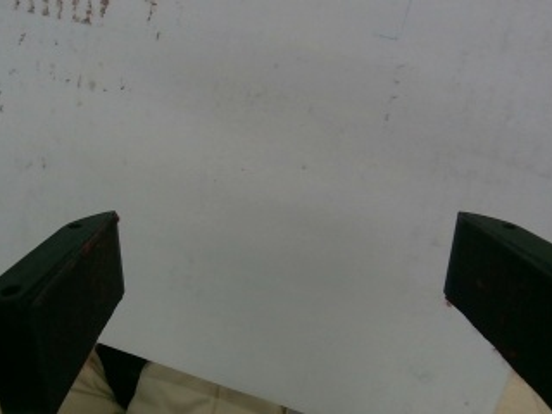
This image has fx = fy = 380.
How far away from the viewer does the surface at (252, 357) sit?
[A] 59 cm [B] 274 cm [C] 127 cm [D] 27 cm
D

Compare the surface at (497, 45) with the surface at (71, 240): which one is closer to the camera?
[A] the surface at (71, 240) [B] the surface at (497, 45)
A

Using depth, how far is the surface at (497, 45) from the surface at (252, 357)?
[A] 41 cm [B] 26 cm
B

